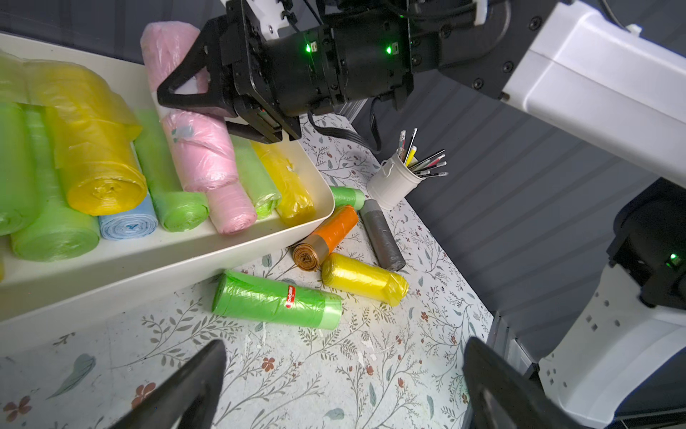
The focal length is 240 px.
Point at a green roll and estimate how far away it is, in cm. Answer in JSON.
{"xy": [248, 297], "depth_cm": 25.0}
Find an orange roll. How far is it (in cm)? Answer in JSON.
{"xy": [313, 249], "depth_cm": 33.4}
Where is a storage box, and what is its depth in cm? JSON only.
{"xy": [98, 276], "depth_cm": 21.8}
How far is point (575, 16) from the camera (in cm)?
13.0
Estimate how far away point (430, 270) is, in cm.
56.8
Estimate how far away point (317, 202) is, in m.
0.381
